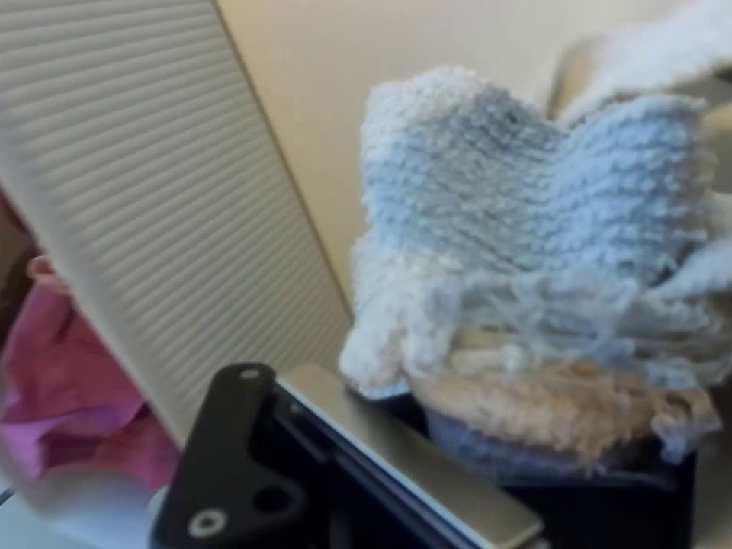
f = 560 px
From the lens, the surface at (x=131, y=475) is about 437mm away.
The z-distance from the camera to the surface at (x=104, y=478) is 452mm.
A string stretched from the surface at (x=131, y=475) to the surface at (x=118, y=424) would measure 83mm.
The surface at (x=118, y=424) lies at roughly 377mm from the camera.
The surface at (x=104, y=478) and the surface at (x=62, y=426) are 92mm apart.
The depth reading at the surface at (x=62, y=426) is 382mm.
